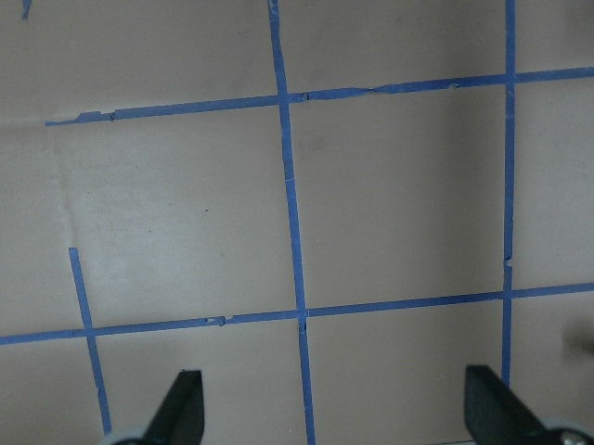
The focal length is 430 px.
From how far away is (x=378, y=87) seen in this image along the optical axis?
45.0 centimetres

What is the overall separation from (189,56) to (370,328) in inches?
14.17

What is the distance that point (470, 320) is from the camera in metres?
0.506

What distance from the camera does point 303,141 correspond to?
46.0 centimetres

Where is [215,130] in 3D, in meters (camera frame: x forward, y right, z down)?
(0.456, -0.088, -0.098)

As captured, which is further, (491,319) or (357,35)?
(491,319)

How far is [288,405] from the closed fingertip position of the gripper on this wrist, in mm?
402

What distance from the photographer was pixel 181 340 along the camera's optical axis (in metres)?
0.506

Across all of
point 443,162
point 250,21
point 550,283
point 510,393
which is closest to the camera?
point 510,393

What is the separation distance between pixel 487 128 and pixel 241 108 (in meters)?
0.262

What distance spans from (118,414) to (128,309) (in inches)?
5.52

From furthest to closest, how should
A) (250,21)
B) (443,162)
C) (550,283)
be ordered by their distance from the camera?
(550,283), (443,162), (250,21)

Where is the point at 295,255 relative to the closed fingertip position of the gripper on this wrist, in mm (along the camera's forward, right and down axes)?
(326, -16, -21)

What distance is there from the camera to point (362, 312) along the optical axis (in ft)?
1.647

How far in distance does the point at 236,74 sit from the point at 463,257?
32.0cm

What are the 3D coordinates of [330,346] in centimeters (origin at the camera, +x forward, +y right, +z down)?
(51.0, 3.8, 14.6)

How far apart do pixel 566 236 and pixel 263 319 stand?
35.8 centimetres

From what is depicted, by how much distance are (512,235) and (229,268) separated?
0.321 metres

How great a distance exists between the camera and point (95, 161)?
0.461 meters

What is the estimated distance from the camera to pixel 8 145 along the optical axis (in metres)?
0.456

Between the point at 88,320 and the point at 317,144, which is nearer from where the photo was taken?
the point at 317,144

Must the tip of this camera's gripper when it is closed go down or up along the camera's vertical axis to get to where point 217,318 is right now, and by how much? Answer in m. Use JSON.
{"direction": "down", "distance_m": 0.054}

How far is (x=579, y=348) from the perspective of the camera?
1.694 ft

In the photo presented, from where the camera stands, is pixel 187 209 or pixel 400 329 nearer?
pixel 187 209

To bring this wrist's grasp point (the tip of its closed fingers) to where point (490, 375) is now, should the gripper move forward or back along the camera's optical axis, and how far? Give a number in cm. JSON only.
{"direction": "back", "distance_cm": 2.6}

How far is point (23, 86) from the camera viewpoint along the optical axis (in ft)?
1.458

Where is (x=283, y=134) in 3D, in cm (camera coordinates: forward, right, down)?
(45.9, -1.6, -9.3)
